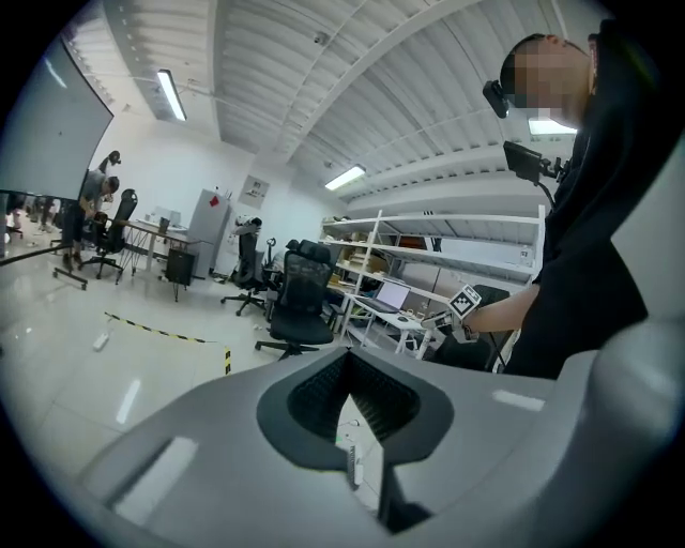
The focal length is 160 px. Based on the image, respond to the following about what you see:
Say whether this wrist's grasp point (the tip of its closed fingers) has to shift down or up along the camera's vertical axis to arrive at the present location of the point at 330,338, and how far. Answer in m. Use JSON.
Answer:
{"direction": "down", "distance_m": 0.491}

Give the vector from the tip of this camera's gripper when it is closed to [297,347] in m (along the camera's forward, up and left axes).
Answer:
(1.244, -0.637, 0.446)

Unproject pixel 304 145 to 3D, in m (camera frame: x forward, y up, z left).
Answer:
(2.408, 2.265, 0.729)

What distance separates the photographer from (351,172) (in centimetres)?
238.6

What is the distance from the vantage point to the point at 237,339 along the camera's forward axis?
1.379 m

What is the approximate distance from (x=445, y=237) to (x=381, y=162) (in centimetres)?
171.7

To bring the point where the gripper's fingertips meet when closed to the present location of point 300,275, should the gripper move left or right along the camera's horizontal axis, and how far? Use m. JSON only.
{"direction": "left", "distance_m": 0.450}

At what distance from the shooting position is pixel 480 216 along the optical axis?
126.7 cm

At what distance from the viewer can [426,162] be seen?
2042 millimetres

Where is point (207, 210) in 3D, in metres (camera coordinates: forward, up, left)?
(2.167, 1.049, 2.362)

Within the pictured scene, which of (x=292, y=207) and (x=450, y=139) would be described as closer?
(x=450, y=139)

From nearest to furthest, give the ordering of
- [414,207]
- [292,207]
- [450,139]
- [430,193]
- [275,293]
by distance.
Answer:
1. [275,293]
2. [450,139]
3. [430,193]
4. [414,207]
5. [292,207]

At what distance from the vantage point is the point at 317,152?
2.554m

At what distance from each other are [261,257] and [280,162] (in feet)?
8.216

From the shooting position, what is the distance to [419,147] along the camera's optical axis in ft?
6.163

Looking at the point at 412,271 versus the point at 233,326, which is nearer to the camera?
the point at 233,326

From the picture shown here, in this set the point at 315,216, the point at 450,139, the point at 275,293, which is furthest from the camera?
the point at 315,216

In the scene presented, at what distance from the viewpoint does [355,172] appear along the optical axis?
2.357 metres

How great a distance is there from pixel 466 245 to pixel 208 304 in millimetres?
5172

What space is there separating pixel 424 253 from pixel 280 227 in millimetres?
2929

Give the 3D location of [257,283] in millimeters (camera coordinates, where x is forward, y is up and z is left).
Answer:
(1984, -154, 1165)

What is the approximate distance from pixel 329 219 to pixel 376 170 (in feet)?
4.957

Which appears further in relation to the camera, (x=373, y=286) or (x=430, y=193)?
(x=373, y=286)

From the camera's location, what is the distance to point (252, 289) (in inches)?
85.12

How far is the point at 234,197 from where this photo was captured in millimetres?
2712

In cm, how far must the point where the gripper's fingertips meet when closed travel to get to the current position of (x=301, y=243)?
154.2

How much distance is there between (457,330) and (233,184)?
3935mm
